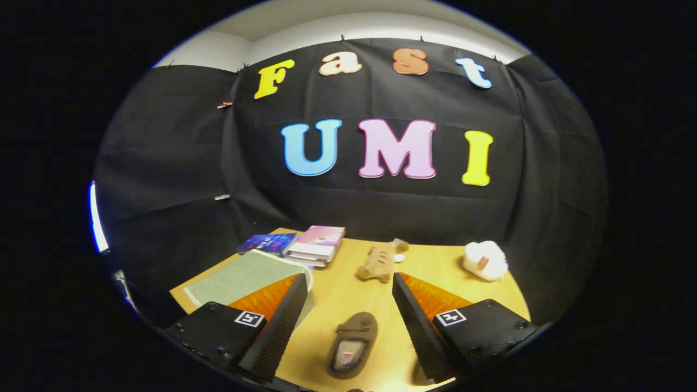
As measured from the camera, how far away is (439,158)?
747 millimetres

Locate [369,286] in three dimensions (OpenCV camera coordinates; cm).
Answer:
(5.1, 29.9, 50.1)

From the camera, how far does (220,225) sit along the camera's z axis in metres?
0.95

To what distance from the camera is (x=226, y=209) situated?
3.306 feet

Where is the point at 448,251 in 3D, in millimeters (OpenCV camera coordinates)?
(410, 240, 665)

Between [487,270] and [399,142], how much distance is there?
70.3 cm

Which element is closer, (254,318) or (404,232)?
(254,318)

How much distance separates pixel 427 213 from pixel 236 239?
4.106 feet

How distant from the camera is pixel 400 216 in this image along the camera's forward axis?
2.811ft

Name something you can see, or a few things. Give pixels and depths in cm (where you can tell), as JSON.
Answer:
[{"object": "wooden table", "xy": [430, 269], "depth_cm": 56.0}, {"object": "brown shoe", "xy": [353, 344]}, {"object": "blue booklet", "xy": [266, 243], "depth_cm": 71.1}, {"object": "pale green lid", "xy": [245, 276]}]

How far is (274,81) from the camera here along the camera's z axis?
78.2 centimetres

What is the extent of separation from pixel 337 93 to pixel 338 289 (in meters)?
0.98

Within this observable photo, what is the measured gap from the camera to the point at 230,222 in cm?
103.7

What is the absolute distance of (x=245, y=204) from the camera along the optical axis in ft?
3.40

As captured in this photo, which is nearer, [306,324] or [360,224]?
[306,324]

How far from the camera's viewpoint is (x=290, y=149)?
2.892ft

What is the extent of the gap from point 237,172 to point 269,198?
0.32 m

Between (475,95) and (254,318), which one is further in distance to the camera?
(475,95)
